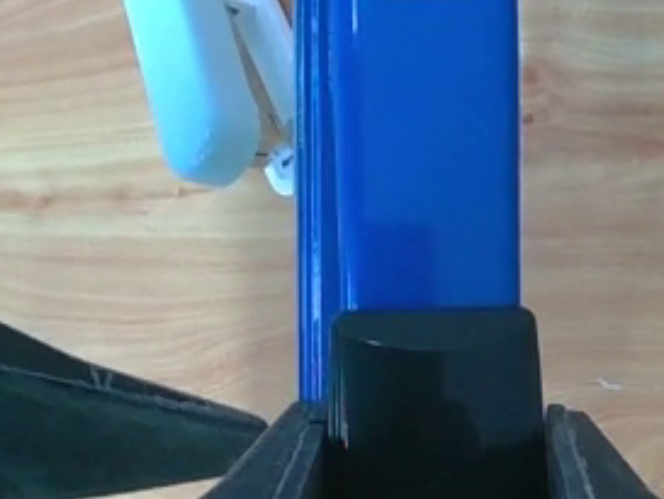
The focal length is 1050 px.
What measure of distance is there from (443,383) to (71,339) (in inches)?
13.45

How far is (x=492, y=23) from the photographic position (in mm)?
130

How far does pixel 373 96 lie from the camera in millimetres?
128

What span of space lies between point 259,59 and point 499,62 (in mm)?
209

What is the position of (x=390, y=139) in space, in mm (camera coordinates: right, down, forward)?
(8, -13, 128)

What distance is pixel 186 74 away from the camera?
30.9 centimetres

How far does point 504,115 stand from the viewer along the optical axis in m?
0.129

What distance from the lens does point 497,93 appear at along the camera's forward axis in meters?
0.129

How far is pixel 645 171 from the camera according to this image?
0.257 metres

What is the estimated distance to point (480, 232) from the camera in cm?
12.8

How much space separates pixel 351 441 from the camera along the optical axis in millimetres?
123

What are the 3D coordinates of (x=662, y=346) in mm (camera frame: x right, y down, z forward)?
(83, 24, 253)

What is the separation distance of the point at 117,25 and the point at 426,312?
320mm

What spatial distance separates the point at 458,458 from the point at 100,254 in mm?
322

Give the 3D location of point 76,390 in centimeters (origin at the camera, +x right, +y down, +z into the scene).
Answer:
(-4.6, 2.6, 19.5)

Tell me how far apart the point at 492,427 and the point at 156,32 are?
23.0 centimetres

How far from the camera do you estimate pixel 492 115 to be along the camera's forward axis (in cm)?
12.9
